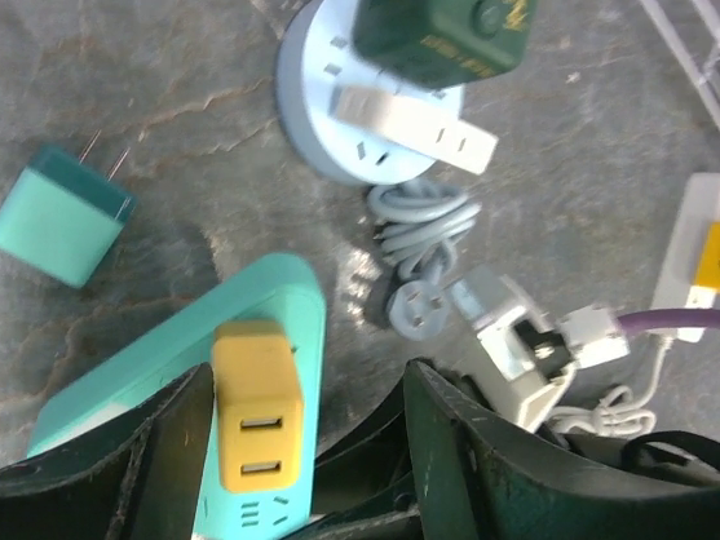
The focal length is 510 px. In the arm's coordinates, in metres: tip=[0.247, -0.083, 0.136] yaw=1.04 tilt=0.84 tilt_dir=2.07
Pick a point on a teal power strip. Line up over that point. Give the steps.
Teal power strip: at (275, 288)
Spot straight below the gripper: (292, 362)
Gap right in the image ≈ 0.006 m (measured parallel to the ground, though from here the point appears left of the landing spot)
Gap up in the image ≈ 0.020 m
Image right, in the arm's axes = (cos(yaw), sin(yaw)) = (cos(1.04), sin(1.04)) = (0.506, 0.862)
Image up, in the arm's axes = (-sin(yaw), cos(yaw)) = (-0.862, 0.506)
Move = gap right * image right + gap up * image up = 0.006 * (0.506, 0.862) + 0.020 * (-0.862, 0.506) = (-0.014, 0.015) m
New position = tip + move = (0.247, -0.083) + (-0.014, 0.015) = (0.233, -0.068) m
Distance to move = sqrt((-0.014)^2 + 0.015^2) = 0.021 m
Lined up to begin with (within 0.02 m)? 0.021 >= 0.02, so no
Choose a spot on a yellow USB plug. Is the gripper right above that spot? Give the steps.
Yellow USB plug: at (252, 359)
Spot straight below the gripper: (292, 362)
Gap right in the image ≈ -0.011 m
Gap up in the image ≈ 0.001 m
Image right, in the arm's axes = (cos(yaw), sin(yaw)) = (cos(1.04), sin(1.04)) = (0.506, 0.862)
Image up, in the arm's axes = (-sin(yaw), cos(yaw)) = (-0.862, 0.506)
Move = gap right * image right + gap up * image up = -0.011 * (0.506, 0.862) + 0.001 * (-0.862, 0.506) = (-0.006, -0.009) m
New position = tip + move = (0.247, -0.083) + (-0.006, -0.009) = (0.241, -0.092) m
Distance to move = sqrt((-0.006)^2 + (-0.009)^2) = 0.011 m
Lined up (within 0.02 m)? 0.011 < 0.02, so yes
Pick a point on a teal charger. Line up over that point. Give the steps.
Teal charger: at (63, 215)
Spot straight below the gripper: (292, 362)
Gap right in the image ≈ -0.054 m
Gap up in the image ≈ 0.045 m
Image right, in the arm's axes = (cos(yaw), sin(yaw)) = (cos(1.04), sin(1.04)) = (0.506, 0.862)
Image up, in the arm's axes = (-sin(yaw), cos(yaw)) = (-0.862, 0.506)
Move = gap right * image right + gap up * image up = -0.054 * (0.506, 0.862) + 0.045 * (-0.862, 0.506) = (-0.066, -0.024) m
New position = tip + move = (0.247, -0.083) + (-0.066, -0.024) = (0.181, -0.107) m
Distance to move = sqrt((-0.066)^2 + (-0.024)^2) = 0.070 m
Lined up to begin with (within 0.02 m)? 0.070 >= 0.02, so no
